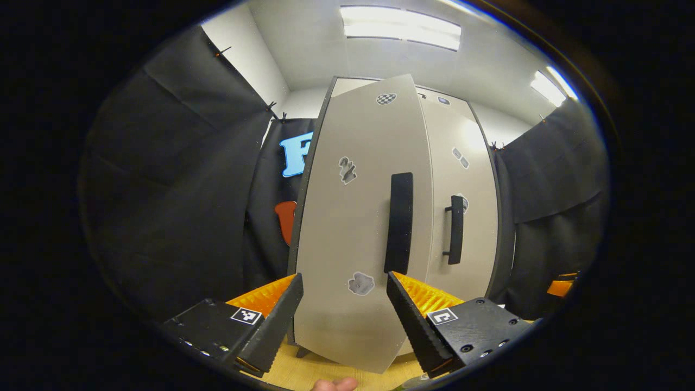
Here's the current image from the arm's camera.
> nearer the camera? point (232, 283) or point (282, 169)
Point (232, 283).
> Does the camera see point (428, 292) from a shorter distance than point (294, 174)? Reply YES or NO.
YES.
> If I'm looking through this camera, how far away is point (468, 87)?
129 cm.
> Depth of point (240, 290) from the viewer?
68 cm.
